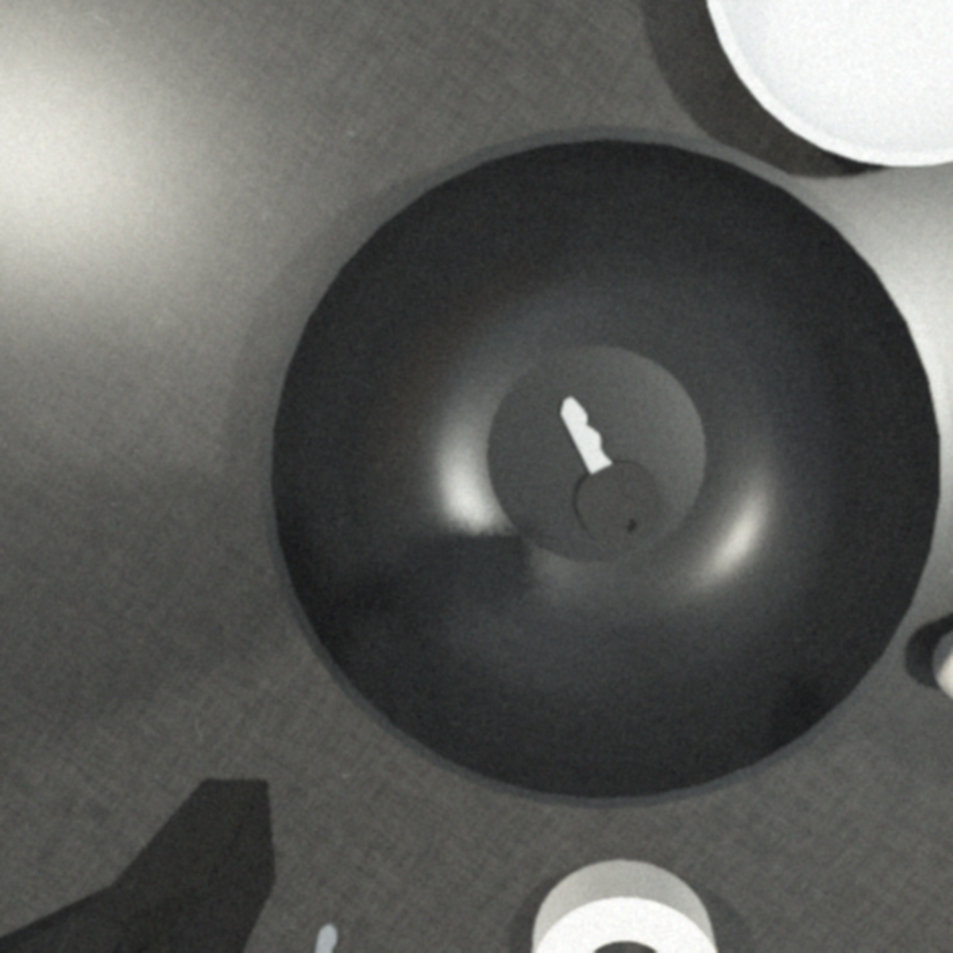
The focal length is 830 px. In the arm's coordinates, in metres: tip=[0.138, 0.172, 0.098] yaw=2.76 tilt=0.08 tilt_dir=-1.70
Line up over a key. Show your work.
Key: pixel (611, 487)
Where the gripper would land: (601, 532)
Gap right in the image: about 0.003 m
Gap up in the image: about 0.014 m
Image right, in the arm's axes = (cos(yaw), sin(yaw)) = (cos(2.76), sin(2.76)) = (-0.928, 0.372)
Image up, in the arm's axes = (-sin(yaw), cos(yaw)) = (-0.372, -0.928)
Move = gap right * image right + gap up * image up = 0.003 * (-0.928, 0.372) + 0.014 * (-0.372, -0.928) = (-0.008, -0.012) m
Target = tip + move = (0.138, 0.172) + (-0.008, -0.012) = (0.130, 0.160) m
Length of the move = sqrt((-0.008)^2 + (-0.012)^2) = 0.014 m
Lined up before moving (within 0.02 m)? 0.014 < 0.02, so yes
